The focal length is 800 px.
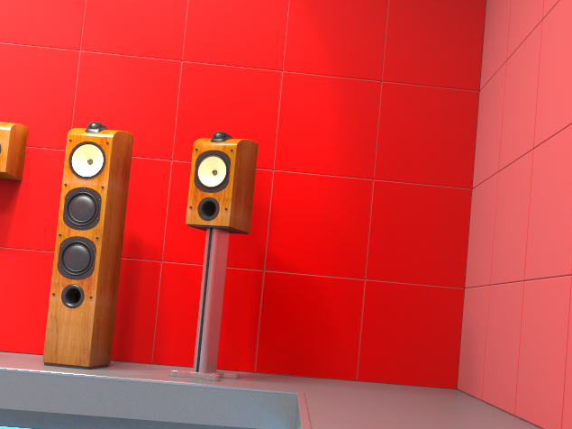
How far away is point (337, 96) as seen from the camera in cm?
403

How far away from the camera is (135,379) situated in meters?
3.08

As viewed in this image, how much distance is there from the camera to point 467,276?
152 inches

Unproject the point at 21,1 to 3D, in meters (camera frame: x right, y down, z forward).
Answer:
(-1.30, -1.04, 4.09)

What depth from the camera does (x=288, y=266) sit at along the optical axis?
12.9 feet

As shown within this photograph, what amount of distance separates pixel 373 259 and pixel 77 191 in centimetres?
143

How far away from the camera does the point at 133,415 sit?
10.1 feet

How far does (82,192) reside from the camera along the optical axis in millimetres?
3435

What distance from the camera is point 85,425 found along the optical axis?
10.7 feet

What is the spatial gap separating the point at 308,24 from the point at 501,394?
207 centimetres

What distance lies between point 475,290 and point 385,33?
1375 millimetres

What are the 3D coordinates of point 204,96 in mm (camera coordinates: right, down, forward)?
(-403, -579, 4029)

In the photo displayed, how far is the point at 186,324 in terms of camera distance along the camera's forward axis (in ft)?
12.8

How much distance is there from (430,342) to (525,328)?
3.53 feet

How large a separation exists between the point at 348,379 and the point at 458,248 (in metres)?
0.85

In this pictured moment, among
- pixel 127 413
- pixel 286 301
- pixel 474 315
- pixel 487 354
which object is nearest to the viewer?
pixel 127 413

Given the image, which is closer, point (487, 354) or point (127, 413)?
point (127, 413)

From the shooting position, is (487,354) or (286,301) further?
(286,301)

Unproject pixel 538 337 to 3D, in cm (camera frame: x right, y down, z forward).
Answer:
(87, 42, 269)

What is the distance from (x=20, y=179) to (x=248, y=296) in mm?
1233

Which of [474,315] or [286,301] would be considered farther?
[286,301]

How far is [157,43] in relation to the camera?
160 inches

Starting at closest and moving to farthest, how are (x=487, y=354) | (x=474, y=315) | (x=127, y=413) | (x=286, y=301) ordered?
(x=127, y=413) < (x=487, y=354) < (x=474, y=315) < (x=286, y=301)
